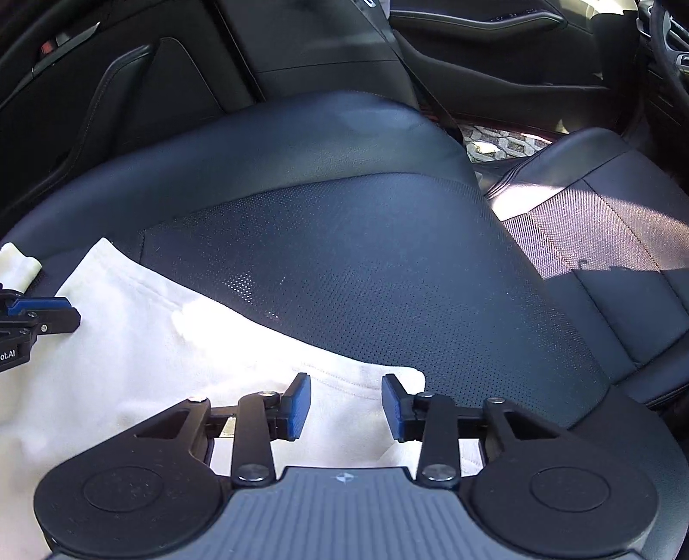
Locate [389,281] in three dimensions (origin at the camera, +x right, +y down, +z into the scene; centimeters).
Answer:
(3.0, -1.5, 23.2)

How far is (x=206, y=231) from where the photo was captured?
252mm

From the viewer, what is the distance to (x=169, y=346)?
0.177 metres

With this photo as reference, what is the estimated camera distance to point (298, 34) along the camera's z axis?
0.971 ft

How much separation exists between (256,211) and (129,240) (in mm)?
126

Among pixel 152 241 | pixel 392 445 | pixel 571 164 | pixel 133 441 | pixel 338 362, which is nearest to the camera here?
pixel 133 441

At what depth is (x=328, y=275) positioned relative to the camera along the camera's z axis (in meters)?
0.231

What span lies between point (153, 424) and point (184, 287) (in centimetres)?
15.5

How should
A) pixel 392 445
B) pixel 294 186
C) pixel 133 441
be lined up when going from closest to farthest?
1. pixel 133 441
2. pixel 392 445
3. pixel 294 186

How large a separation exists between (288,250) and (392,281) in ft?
0.273

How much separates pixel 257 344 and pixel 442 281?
0.143 m

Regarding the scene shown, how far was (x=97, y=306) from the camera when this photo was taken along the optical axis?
18.2cm

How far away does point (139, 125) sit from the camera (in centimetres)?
32.5

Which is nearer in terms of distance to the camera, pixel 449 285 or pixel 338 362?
pixel 338 362

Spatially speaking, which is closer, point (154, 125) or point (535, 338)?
point (535, 338)

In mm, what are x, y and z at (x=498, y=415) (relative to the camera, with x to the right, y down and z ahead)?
(42, 32, 78)

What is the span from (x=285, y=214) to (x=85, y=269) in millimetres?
182

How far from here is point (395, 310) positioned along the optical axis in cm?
21.6

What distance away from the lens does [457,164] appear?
34.5cm

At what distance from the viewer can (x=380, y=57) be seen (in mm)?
351

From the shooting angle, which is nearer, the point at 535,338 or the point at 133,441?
the point at 133,441

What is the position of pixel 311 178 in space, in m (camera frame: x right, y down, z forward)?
(-0.035, -0.119, 0.293)

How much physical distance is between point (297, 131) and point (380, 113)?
9.5cm
